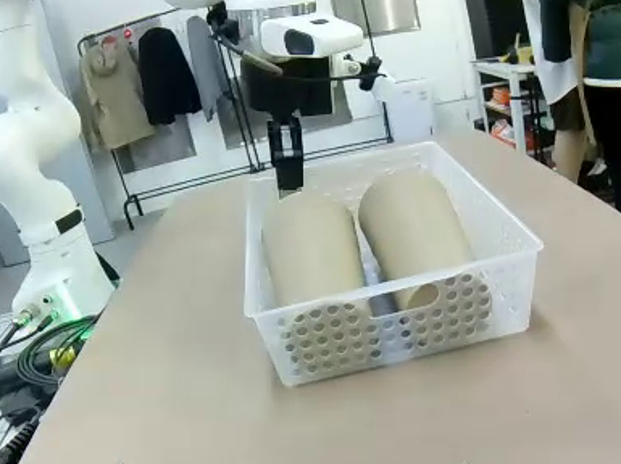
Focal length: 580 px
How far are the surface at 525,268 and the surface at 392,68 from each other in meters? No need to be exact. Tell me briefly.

Estimated: 3.8 m.

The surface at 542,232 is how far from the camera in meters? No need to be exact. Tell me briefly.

Roughly 0.6 m from the viewpoint.

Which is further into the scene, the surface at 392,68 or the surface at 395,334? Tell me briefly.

Farther: the surface at 392,68

